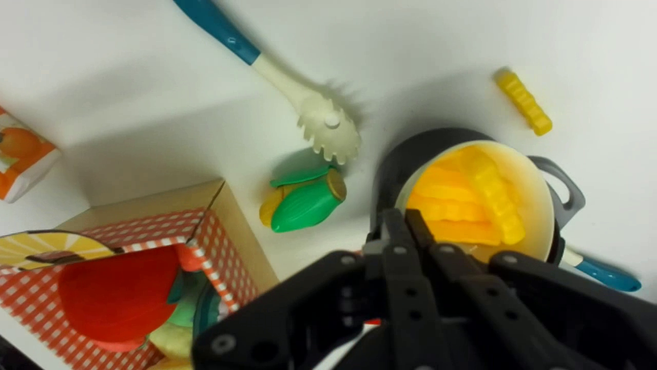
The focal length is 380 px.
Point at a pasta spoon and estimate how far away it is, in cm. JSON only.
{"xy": [328, 121], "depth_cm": 27.2}
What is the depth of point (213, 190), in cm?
30.4
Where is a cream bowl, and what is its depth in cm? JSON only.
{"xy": [537, 214], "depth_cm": 18.5}
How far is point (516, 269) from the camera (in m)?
0.115
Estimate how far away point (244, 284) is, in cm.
29.2
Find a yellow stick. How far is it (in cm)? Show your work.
Pixel: (524, 102)
Opposite edges: (499, 70), (547, 132)
Span in pixels = √((547 - 499)² + (132 - 70)²) = 78 px
Physical span ≈ 5.6 cm
Distance from the camera = focal length · physical span / span in pixels = 380 · 5.6 / 78 = 27.3 cm
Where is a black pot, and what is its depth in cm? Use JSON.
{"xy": [405, 164], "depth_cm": 25.8}
